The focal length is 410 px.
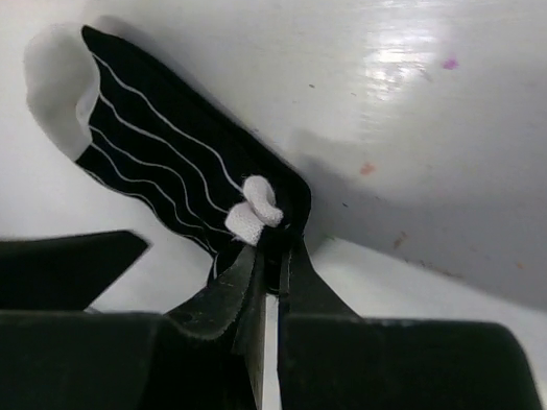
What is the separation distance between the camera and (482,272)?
122mm

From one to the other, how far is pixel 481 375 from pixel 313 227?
0.416 feet

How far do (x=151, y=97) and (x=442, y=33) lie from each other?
0.362 feet

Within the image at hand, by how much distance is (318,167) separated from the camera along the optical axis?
0.452 ft

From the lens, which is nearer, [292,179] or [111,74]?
[292,179]

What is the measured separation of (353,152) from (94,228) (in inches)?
9.71

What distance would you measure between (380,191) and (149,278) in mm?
219

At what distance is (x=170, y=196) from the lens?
7.36 inches

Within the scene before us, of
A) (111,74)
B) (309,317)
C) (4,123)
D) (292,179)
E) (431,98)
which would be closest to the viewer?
(309,317)

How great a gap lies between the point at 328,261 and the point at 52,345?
0.137 meters

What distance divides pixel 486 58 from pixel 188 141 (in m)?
0.109

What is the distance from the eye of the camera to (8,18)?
207 mm

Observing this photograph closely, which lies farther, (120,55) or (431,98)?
(120,55)

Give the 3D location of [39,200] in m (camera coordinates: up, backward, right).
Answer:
(0.004, -0.358, -0.200)

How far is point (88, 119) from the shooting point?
18.8 centimetres

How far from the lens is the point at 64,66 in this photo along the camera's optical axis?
7.10 inches

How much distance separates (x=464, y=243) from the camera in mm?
120

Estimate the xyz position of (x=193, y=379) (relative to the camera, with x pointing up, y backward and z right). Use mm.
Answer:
(-19, -47, -9)

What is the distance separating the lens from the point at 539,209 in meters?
0.100

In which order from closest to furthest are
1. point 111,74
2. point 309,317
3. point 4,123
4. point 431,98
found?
point 309,317
point 431,98
point 111,74
point 4,123

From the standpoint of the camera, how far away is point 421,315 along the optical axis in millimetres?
150

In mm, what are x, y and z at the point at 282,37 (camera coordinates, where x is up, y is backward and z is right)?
(49, -117, 3)

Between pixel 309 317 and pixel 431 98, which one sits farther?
pixel 431 98
